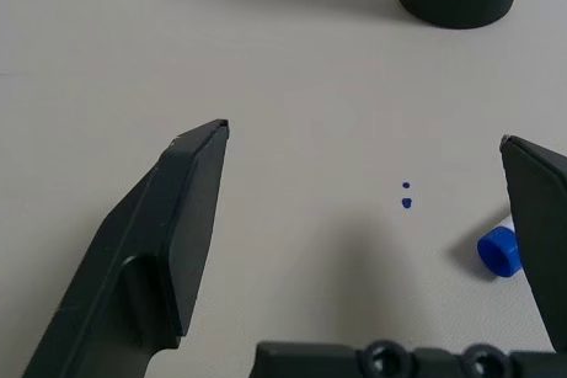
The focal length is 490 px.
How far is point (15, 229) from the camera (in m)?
0.172
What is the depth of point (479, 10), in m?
0.229
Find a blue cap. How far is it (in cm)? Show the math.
Position in the image: (497, 248)
Endpoints: (489, 233), (515, 272)
Size in pixels = sqrt((515 - 489)^2 + (272 - 233)^2) = 47 px
True size: about 1.3 cm
Depth = focal length * true size / size in pixels = 490 * 1.3 / 47 = 13.6 cm
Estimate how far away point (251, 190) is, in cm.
18.1
